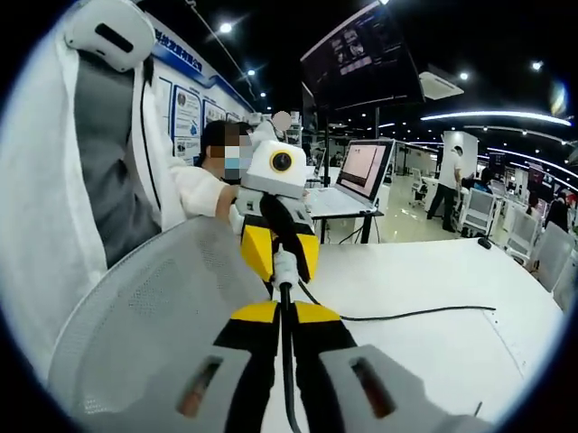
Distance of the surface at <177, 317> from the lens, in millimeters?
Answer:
Roughly 192 millimeters.
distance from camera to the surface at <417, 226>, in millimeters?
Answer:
Roughly 2683 millimeters.
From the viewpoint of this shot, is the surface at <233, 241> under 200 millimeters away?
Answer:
Nope.
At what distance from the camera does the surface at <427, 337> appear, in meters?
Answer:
Roughly 0.257 meters.
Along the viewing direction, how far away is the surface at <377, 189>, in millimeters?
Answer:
Roughly 570 millimeters.
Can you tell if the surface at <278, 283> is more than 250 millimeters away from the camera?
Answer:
Nope.
